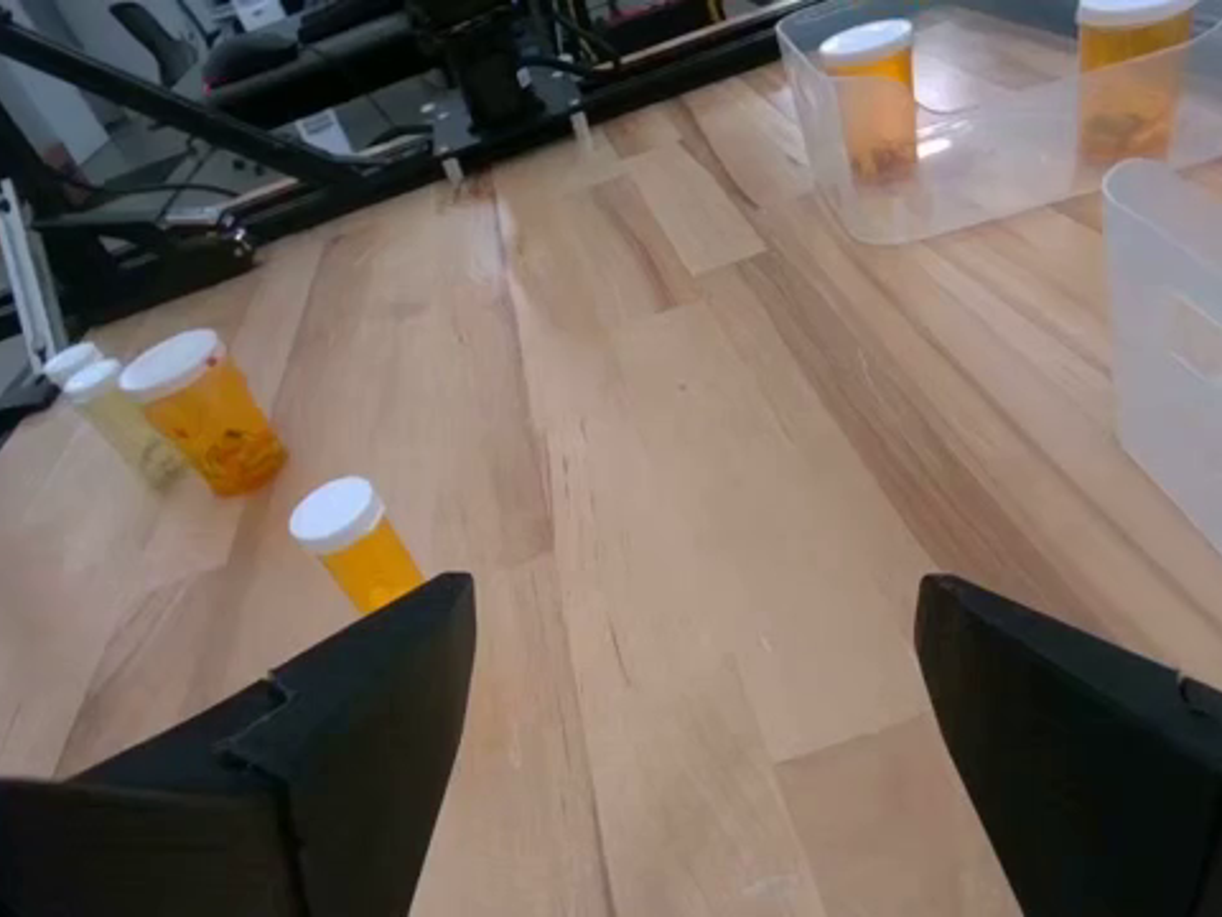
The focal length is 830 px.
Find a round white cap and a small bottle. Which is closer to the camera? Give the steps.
Round white cap: at (171, 360), depth ≈ 35.2 cm
Small bottle: at (342, 531), depth ≈ 23.6 cm
Compare the depths: 23.6 < 35.2
Answer: small bottle
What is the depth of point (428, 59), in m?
0.649
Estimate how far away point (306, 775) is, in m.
0.062
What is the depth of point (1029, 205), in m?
0.370
